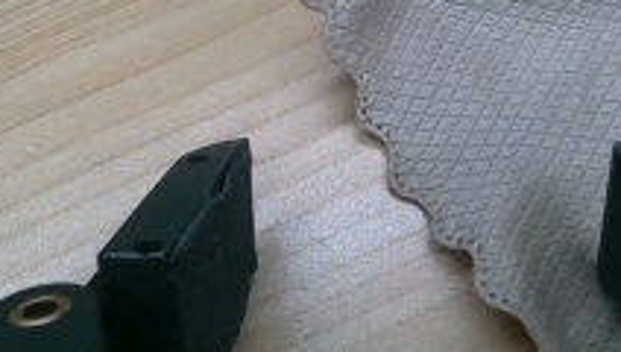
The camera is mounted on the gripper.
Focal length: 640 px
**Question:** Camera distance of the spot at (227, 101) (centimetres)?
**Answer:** 12.6

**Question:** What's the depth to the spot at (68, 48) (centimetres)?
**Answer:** 13.5

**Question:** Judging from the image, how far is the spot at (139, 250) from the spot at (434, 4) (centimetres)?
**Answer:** 7.3

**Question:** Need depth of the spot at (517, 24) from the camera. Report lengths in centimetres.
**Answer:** 11.5

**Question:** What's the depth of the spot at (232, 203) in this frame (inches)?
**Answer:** 3.4

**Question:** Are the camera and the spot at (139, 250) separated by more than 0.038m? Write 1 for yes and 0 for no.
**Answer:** 1

